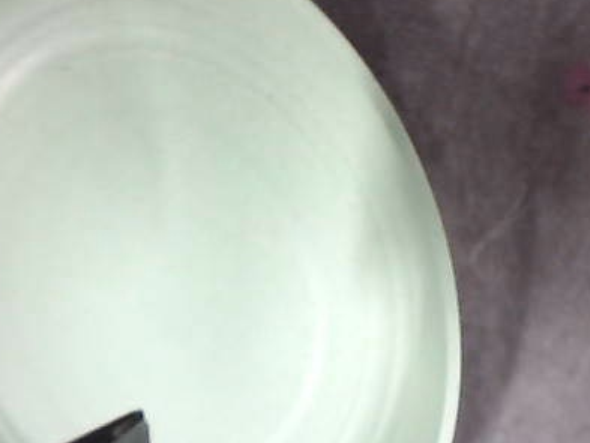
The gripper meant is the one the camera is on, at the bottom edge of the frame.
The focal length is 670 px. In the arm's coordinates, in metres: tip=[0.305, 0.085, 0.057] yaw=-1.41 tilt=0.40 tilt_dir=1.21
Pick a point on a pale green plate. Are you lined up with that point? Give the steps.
Pale green plate: at (171, 215)
Spot straight below the gripper: (439, 386)
Gap right in the image ~ -0.086 m
Gap up in the image ~ 0.037 m
Image right, in the arm's axes = (cos(yaw), sin(yaw)) = (cos(-1.41), sin(-1.41)) = (0.160, -0.987)
Image up, in the arm's axes = (-sin(yaw), cos(yaw)) = (0.987, 0.160)
Move = gap right * image right + gap up * image up = -0.086 * (0.160, -0.987) + 0.037 * (0.987, 0.160) = (0.023, 0.091) m
New position = tip + move = (0.305, 0.085) + (0.023, 0.091) = (0.328, 0.176) m
Length of the move = sqrt(0.023**2 + 0.091**2) = 0.094 m
Lined up (within 0.02 m)? 0.094 >= 0.02, so no
